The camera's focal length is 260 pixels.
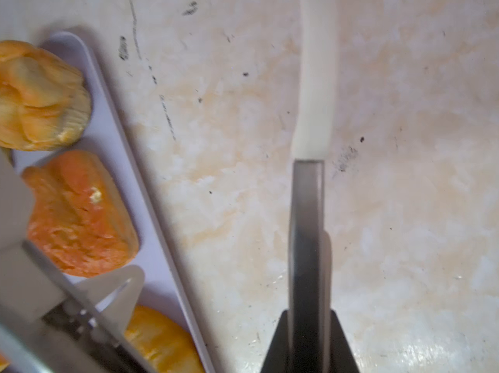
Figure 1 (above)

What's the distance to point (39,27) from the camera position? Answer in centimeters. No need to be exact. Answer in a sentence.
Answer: Point (39,27) appears at a camera distance of 31 centimeters.
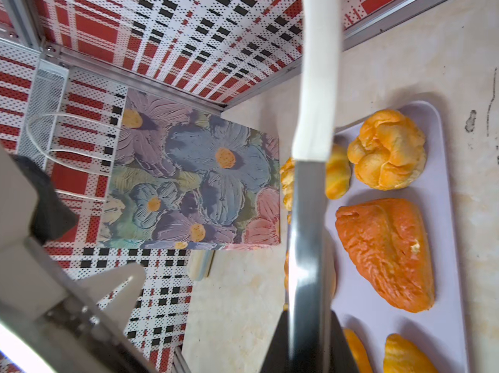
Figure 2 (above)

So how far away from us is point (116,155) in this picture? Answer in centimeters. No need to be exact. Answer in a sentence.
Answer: The picture puts point (116,155) at a depth of 39 centimeters.
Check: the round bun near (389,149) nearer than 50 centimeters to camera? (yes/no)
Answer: Yes.
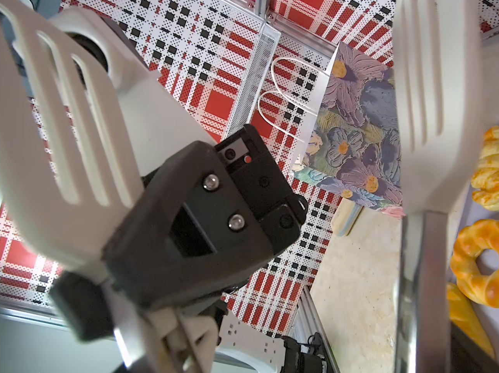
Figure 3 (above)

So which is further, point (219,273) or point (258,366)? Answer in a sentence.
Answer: Checking point (219,273) against point (258,366), the farther from the camera turns out to be point (258,366).
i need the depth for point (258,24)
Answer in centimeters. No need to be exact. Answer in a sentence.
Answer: From the viewpoint of this photo, point (258,24) is 79 centimeters away.
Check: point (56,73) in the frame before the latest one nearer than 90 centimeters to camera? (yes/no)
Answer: Yes.
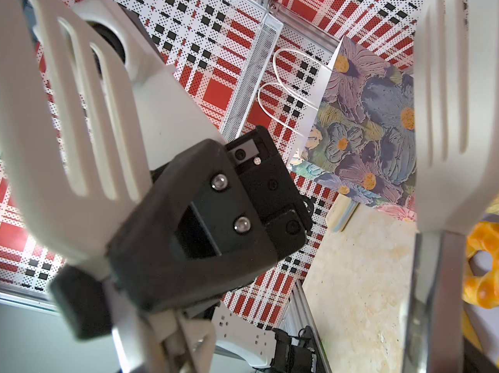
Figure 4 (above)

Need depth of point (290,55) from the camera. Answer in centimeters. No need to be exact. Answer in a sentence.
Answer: From where the picture was taken, point (290,55) is about 80 centimeters away.
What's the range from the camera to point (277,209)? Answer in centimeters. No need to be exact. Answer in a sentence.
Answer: Point (277,209) has a depth from the camera of 14 centimeters.
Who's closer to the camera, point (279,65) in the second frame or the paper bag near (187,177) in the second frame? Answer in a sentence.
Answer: Looking at point (279,65) in the second frame and the paper bag near (187,177) in the second frame, the camera sits closer to the paper bag near (187,177) in the second frame.
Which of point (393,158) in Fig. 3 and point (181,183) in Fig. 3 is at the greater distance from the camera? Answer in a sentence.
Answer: Of the two, point (393,158) in Fig. 3 and point (181,183) in Fig. 3, the farther is point (393,158) in Fig. 3.
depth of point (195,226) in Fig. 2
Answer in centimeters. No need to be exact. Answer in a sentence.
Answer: The distance from the camera to point (195,226) in Fig. 2 is 42 centimeters.
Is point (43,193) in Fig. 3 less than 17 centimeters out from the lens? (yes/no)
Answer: Yes.
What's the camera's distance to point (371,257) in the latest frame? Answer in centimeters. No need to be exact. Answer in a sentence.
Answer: Measured from the camera, point (371,257) in the latest frame is 55 centimeters away.
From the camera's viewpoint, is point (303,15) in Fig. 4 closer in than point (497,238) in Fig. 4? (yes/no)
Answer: No.
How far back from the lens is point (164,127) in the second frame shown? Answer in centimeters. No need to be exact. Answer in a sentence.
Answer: The picture puts point (164,127) in the second frame shown at a depth of 43 centimeters.
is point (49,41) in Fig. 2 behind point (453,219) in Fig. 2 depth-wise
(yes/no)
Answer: Yes.
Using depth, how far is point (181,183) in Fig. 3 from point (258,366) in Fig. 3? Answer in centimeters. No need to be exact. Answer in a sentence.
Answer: Between point (181,183) in Fig. 3 and point (258,366) in Fig. 3, the distance is 56 centimeters.
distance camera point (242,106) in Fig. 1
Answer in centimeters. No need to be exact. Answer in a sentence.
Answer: Seen from the camera, point (242,106) in Fig. 1 lies at a depth of 23 centimeters.
